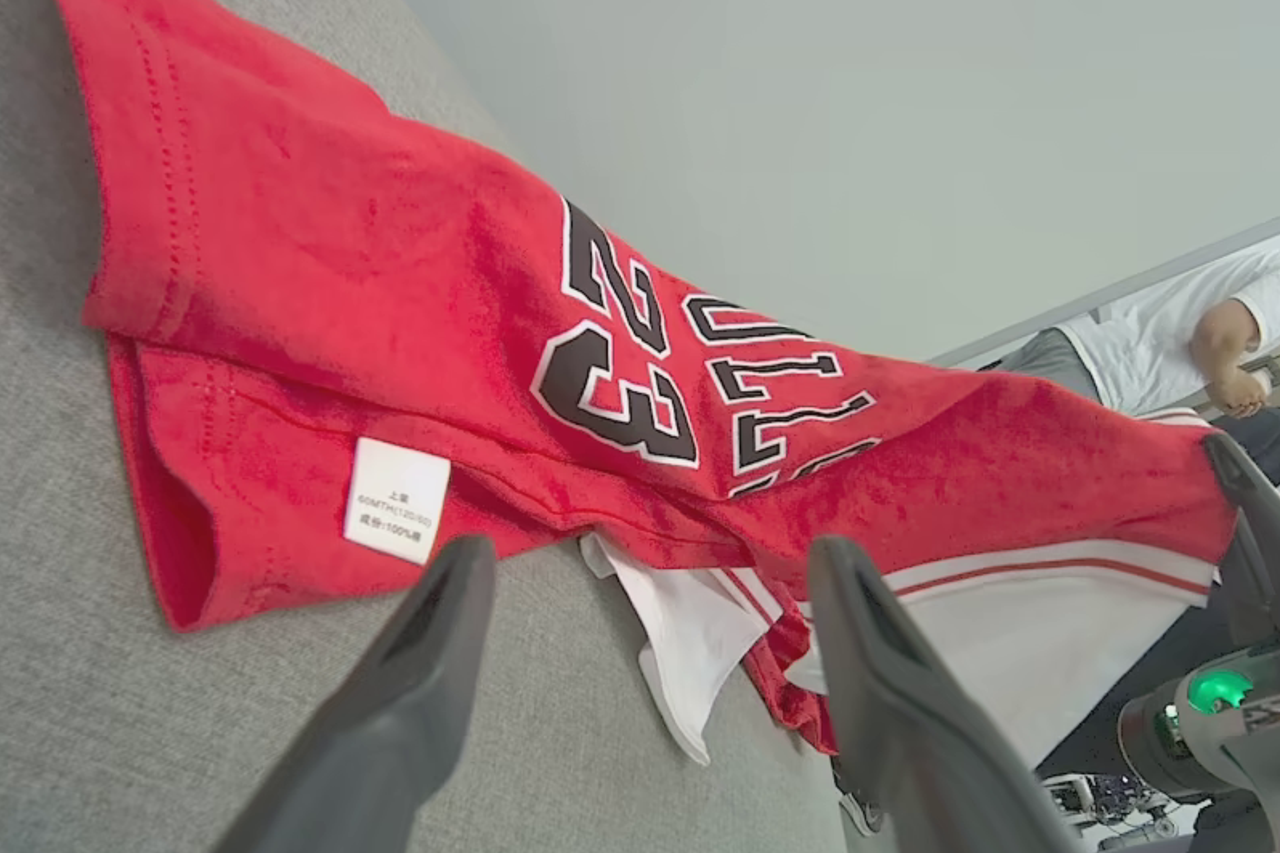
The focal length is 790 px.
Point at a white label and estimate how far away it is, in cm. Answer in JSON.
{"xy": [400, 477], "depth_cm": 20.5}
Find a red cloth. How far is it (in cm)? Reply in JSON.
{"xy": [356, 289], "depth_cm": 19.1}
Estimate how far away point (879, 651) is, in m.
0.083
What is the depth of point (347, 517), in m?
0.190
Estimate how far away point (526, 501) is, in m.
0.244
